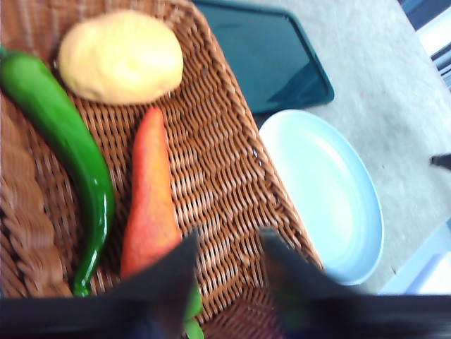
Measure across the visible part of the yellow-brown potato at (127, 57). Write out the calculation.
Actual span ≈ 8.9 cm
Edges: (58, 57), (182, 57)
Apparent span = 182 − 58 = 124 px
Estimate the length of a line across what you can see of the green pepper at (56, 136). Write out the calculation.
Actual span ≈ 13.8 cm
Edges: (28, 54), (99, 256)
Apparent span = √((99 − 28)² + (256 − 54)²) = 214 px
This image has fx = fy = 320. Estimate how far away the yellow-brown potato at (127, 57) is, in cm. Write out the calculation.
Distance = focal length × actual span / apparent span = 320 × 8.9 / 124 = 23.0 cm
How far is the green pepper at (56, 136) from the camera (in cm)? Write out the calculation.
Distance = focal length × actual span / apparent span = 320 × 13.8 / 214 = 20.6 cm
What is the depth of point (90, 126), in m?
0.252
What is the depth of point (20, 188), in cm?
17.6
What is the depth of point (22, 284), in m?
0.150
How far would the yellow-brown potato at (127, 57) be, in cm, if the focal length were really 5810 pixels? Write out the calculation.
Distance = focal length × actual span / apparent span = 5810 × 8.9 / 124 = 417.0 cm
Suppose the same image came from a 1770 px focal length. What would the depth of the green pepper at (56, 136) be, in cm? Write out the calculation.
Distance = focal length × actual span / apparent span = 1770 × 13.8 / 214 = 114.1 cm
